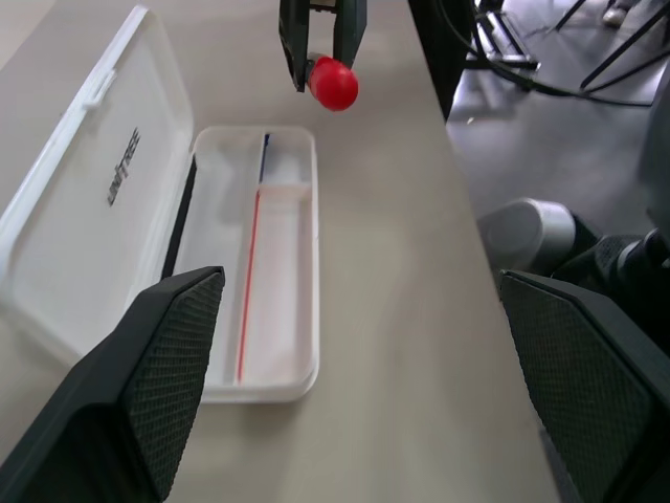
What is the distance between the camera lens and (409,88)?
37.2cm

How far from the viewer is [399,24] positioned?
44.6 cm

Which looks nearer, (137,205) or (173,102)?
(137,205)

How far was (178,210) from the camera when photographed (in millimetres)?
253

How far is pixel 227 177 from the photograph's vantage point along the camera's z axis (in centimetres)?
28.4

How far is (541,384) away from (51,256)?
0.165 meters

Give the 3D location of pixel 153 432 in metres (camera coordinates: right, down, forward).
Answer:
(-0.028, 0.028, 0.064)

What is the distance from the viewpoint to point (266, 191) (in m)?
0.272

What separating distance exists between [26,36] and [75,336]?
39.5 cm

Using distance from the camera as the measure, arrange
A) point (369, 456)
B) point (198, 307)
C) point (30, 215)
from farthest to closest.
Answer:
point (369, 456), point (30, 215), point (198, 307)

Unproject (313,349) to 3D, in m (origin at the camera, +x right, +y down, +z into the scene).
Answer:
(-0.009, 0.046, 0.200)

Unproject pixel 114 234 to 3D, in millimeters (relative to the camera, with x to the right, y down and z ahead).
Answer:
(-106, -10, 199)

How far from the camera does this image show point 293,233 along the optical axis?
25.4 cm

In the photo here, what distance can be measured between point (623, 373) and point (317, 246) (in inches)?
7.93

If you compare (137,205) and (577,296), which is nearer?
(577,296)

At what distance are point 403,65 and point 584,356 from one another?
384 millimetres

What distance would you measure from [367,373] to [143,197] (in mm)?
157

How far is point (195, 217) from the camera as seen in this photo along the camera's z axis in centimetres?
25.9

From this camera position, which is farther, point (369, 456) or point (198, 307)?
point (369, 456)

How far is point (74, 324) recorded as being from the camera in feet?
0.541

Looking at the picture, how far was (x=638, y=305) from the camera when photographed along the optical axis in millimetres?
323

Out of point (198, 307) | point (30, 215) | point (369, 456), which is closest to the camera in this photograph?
point (198, 307)

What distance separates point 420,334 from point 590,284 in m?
0.228
